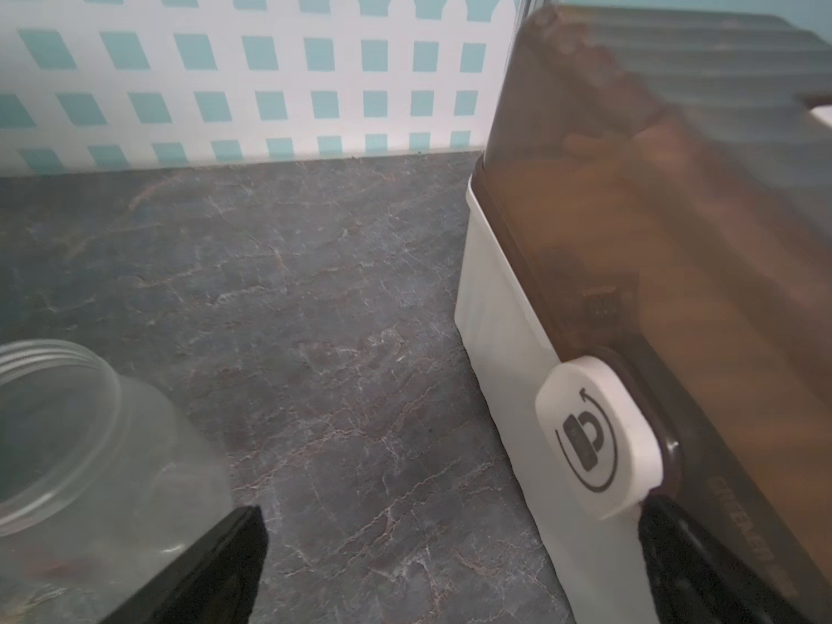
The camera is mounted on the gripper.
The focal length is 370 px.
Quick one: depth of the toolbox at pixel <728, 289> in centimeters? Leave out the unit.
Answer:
10.5
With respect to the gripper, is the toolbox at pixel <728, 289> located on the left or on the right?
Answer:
right
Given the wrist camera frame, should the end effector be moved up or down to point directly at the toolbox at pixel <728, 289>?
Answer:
up
